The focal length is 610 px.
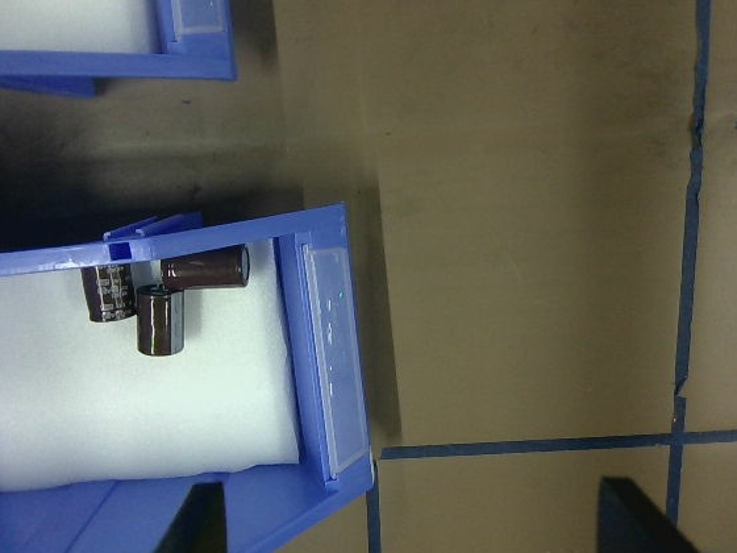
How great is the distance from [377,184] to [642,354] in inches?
9.39

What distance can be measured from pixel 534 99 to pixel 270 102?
0.183 metres

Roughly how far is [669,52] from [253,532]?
0.417 meters

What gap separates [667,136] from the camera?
42.7 centimetres

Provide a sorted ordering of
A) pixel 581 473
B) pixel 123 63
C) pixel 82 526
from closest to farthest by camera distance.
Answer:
pixel 123 63
pixel 82 526
pixel 581 473

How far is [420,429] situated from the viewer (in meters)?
0.472

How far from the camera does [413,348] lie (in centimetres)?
45.8

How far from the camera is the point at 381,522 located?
1.604 feet

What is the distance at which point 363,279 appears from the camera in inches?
17.58

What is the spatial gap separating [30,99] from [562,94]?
0.367 m

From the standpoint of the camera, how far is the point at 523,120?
1.391ft

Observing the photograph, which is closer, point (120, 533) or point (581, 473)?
point (120, 533)

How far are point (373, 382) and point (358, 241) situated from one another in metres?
0.109

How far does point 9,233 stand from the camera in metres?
0.436

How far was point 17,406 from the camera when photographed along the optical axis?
43.8 cm

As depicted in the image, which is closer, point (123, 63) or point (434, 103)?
point (123, 63)

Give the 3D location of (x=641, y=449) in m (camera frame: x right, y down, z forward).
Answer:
(0.214, 0.136, 0.478)

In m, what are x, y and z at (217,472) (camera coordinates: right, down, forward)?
(-0.111, 0.144, 0.449)

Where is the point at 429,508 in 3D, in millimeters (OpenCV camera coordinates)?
(49, 185, 487)

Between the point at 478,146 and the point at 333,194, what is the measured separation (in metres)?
0.107

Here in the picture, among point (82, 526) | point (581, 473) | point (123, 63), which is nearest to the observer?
point (123, 63)

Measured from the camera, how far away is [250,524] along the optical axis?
381 millimetres
